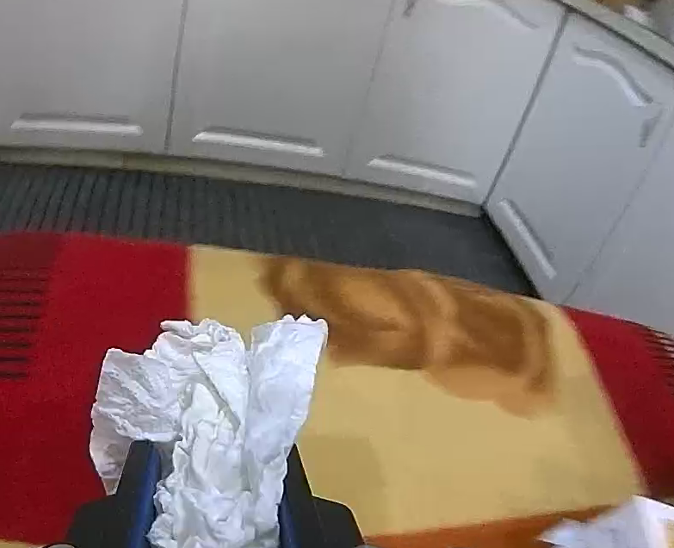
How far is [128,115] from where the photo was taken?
115.7 centimetres

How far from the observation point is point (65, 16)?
953 mm

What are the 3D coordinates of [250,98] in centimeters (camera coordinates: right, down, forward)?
(-19.1, -42.0, 120.8)

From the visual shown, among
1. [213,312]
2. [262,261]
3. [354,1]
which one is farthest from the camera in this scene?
[354,1]

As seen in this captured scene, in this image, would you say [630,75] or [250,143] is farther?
[250,143]

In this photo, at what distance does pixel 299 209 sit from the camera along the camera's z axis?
4.369ft

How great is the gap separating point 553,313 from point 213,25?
100.0 cm

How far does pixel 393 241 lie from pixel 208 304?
1.12 meters

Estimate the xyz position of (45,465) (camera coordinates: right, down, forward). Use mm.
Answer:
(-107, 71, 166)

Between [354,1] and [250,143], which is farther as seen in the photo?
[250,143]

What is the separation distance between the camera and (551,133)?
4.220 ft

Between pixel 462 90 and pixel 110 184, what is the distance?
91.8 centimetres

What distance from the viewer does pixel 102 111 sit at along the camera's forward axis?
3.720ft

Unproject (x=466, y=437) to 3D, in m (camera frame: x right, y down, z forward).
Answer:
(0.065, 0.076, 0.245)

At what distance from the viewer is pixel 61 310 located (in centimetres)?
22.5

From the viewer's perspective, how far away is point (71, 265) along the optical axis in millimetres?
249

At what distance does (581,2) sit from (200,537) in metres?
1.44

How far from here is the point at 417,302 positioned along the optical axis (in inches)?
12.32

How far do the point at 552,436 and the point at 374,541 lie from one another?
128mm

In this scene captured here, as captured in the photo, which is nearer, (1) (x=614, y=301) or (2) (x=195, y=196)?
(1) (x=614, y=301)

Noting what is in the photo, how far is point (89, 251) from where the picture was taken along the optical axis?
261 mm

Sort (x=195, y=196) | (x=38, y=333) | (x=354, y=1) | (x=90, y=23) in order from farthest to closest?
(x=195, y=196), (x=354, y=1), (x=90, y=23), (x=38, y=333)

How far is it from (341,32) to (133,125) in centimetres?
54.1
